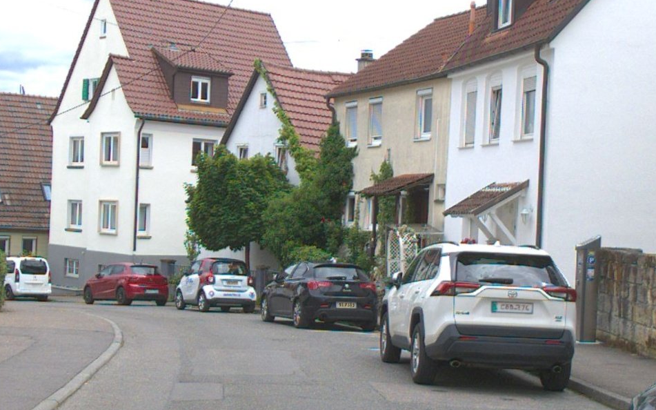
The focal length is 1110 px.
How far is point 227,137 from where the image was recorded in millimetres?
42857

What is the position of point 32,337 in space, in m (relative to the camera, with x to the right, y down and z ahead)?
(-4.59, 1.96, 17.07)

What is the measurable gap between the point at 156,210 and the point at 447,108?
21.3m

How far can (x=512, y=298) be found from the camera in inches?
501

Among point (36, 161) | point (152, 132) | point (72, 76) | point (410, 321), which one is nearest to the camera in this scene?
point (410, 321)

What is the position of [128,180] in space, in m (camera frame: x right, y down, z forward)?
(-8.55, -0.99, 47.43)

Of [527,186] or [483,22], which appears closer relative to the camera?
[527,186]

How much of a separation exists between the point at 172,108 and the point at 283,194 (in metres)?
12.3

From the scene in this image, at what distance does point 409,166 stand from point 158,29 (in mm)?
23300

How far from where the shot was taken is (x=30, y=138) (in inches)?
2361

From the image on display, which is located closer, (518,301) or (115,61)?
(518,301)

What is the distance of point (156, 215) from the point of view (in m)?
47.9

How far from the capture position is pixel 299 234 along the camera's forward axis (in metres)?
34.8

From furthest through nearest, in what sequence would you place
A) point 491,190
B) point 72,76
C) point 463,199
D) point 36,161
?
1. point 36,161
2. point 72,76
3. point 463,199
4. point 491,190

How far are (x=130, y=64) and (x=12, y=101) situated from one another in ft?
48.7

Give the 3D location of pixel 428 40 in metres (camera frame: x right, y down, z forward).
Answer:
(3.14, -4.90, 35.28)

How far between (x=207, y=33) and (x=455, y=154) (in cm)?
2701

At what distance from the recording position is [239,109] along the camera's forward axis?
4217 centimetres

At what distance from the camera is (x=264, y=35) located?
5612 cm

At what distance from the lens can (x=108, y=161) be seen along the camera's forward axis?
4864 centimetres

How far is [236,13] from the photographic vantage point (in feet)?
183

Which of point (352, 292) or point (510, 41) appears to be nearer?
point (352, 292)

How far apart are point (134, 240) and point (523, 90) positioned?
1004 inches
